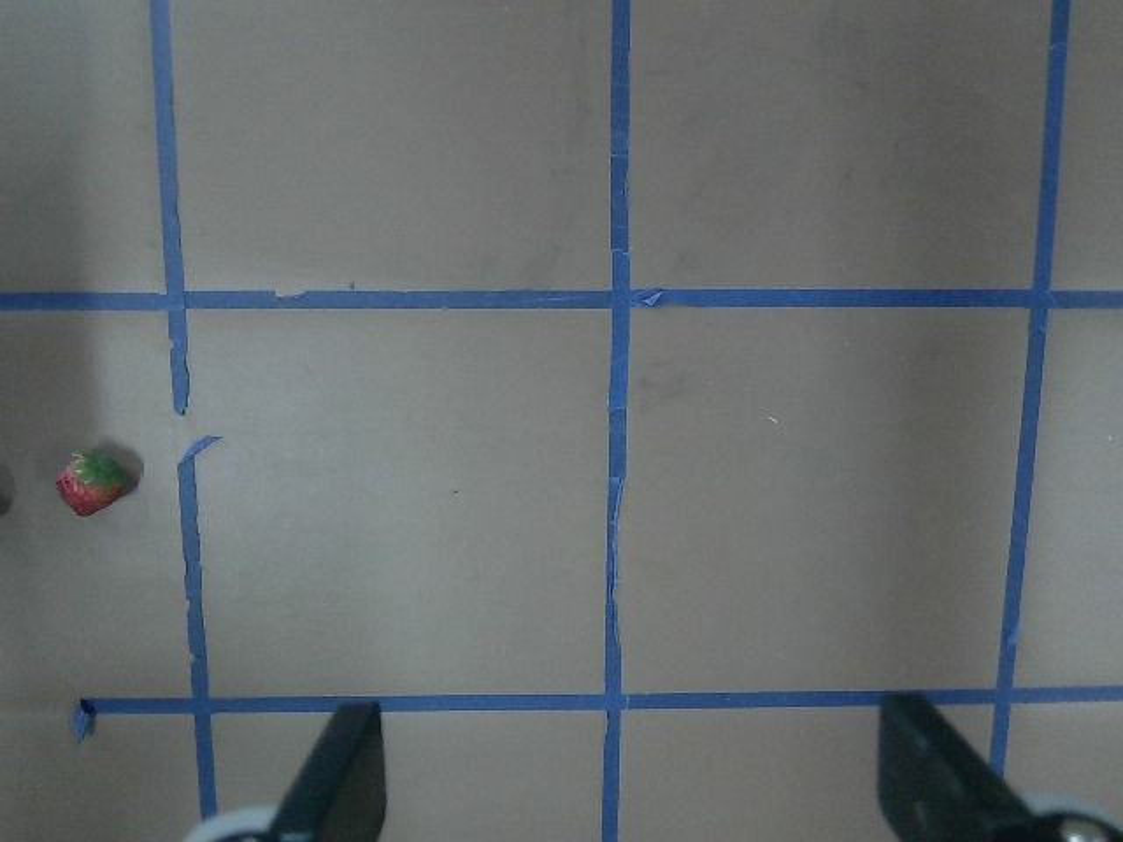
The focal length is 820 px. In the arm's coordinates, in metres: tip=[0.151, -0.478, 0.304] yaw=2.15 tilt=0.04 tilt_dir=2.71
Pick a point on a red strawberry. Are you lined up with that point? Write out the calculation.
Red strawberry: pixel (92, 481)
Spot straight below the gripper: (575, 478)
Offset right in the image ≈ -0.259 m
Offset up in the image ≈ 0.010 m
Image right, in the arm's axes = (cos(yaw), sin(yaw)) = (cos(2.15), sin(2.15)) = (-0.547, 0.837)
Image up, in the arm's axes = (-sin(yaw), cos(yaw)) = (-0.837, -0.547)
Move = offset right · image right + offset up · image up = -0.259 · (-0.547, 0.837) + 0.010 · (-0.837, -0.547) = (0.133, -0.222) m
New position = tip + move = (0.151, -0.478) + (0.133, -0.222) = (0.284, -0.700) m
Length of the move = √(0.133² + (-0.222)²) = 0.259 m
Lined up (within 0.02 m)? 0.259 ≥ 0.02, so no
